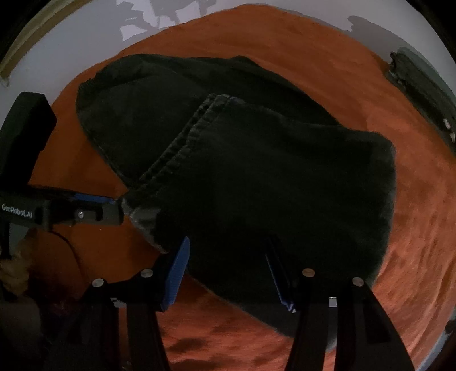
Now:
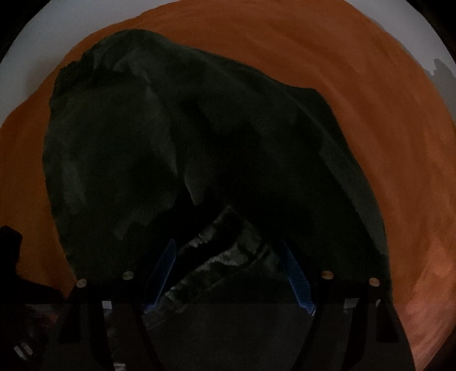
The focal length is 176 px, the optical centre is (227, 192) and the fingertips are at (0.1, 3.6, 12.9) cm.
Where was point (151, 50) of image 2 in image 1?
[153, 61]
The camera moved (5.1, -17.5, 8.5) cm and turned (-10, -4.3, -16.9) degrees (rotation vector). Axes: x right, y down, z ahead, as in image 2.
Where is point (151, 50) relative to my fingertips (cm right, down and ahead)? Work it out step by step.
Match in image 1: (153, 61)
Lens distortion: too large to triangulate
Depth by eye ≈ 13.8 cm
Right of the camera ≈ -8.7 cm
Down from the camera ≈ -16.4 cm
From the fingertips = (right, down, depth) - fingertips = (-8.7, -16.4, 13.8) - (0.1, 3.6, 12.9) = (-8.8, -20.0, 0.9) cm
Would the fingertips close on that exact spot? no
